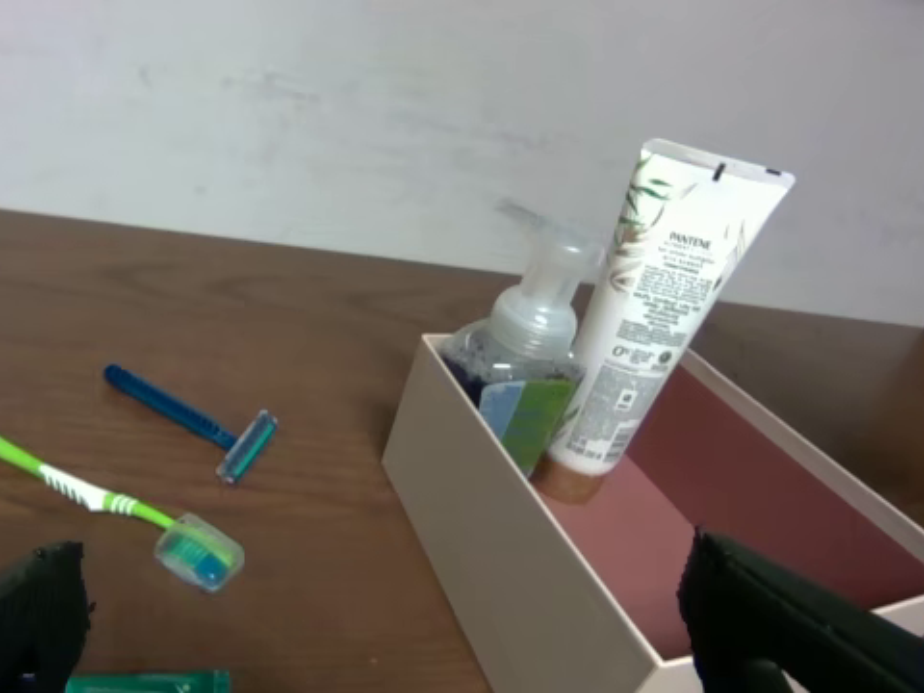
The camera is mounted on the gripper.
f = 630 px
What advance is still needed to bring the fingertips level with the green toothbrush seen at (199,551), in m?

roughly 0.146 m

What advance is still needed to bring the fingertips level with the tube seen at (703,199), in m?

roughly 0.228 m

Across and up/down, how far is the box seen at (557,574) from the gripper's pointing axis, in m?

right by 0.067 m; down by 0.101 m

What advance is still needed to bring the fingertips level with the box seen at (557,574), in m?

roughly 0.096 m

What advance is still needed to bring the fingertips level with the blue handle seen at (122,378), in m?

roughly 0.263 m

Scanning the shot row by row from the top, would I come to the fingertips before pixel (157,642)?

yes

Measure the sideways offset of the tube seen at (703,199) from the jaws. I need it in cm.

right by 15.8 cm

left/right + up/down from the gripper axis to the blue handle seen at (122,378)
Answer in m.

left by 0.153 m; down by 0.111 m

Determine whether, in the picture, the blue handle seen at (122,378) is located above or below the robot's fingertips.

above

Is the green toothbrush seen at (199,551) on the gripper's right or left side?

left

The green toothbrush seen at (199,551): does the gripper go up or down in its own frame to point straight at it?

down

